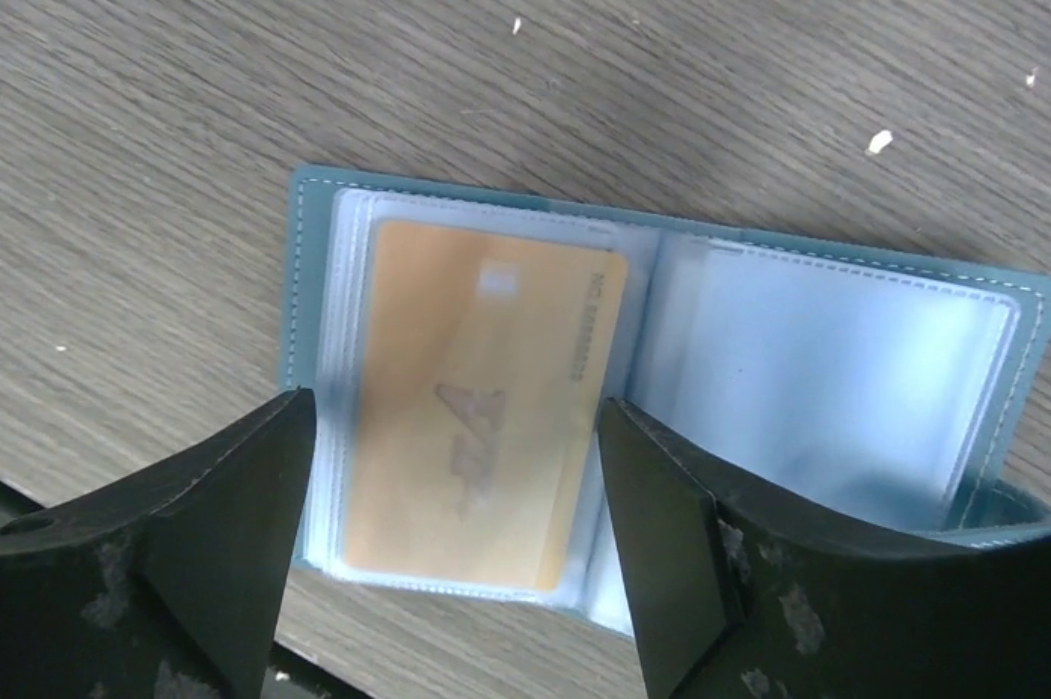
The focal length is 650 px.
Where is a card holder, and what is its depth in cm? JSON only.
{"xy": [493, 308], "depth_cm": 14.5}
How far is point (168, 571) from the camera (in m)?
0.079
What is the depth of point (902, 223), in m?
0.140
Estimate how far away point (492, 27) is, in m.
0.140
